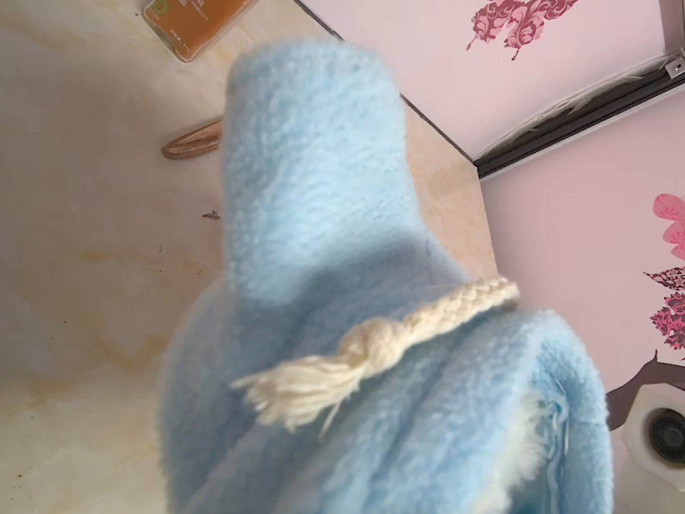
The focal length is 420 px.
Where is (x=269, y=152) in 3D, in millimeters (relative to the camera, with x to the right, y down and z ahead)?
(-14, -21, 93)

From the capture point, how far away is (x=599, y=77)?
0.71 metres

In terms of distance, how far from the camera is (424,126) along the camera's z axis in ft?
2.29

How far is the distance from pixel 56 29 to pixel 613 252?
0.77m

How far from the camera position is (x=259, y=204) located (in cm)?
9.2

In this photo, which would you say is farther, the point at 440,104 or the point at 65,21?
the point at 440,104

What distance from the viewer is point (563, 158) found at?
778 millimetres

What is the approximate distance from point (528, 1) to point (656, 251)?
0.44 metres

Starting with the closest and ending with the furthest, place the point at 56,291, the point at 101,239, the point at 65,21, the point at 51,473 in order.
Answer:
the point at 51,473, the point at 56,291, the point at 101,239, the point at 65,21

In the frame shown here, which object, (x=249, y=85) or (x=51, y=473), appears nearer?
(x=249, y=85)

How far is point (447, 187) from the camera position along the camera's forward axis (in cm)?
69.5

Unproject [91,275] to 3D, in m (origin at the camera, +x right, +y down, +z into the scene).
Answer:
(-0.139, 0.011, 0.271)

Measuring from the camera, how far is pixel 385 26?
0.60m

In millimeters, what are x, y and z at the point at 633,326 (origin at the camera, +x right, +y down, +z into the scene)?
(500, 112, 630)

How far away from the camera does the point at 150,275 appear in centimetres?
29.5

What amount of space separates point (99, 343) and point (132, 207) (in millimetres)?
84

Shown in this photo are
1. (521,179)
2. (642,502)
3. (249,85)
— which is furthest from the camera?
(521,179)

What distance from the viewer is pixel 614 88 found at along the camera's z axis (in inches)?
28.38

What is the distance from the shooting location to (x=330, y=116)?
9.6 cm

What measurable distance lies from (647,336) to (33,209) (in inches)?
30.48

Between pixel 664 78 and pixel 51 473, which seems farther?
pixel 664 78

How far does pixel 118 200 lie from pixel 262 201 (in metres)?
0.24

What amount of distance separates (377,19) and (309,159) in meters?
0.58
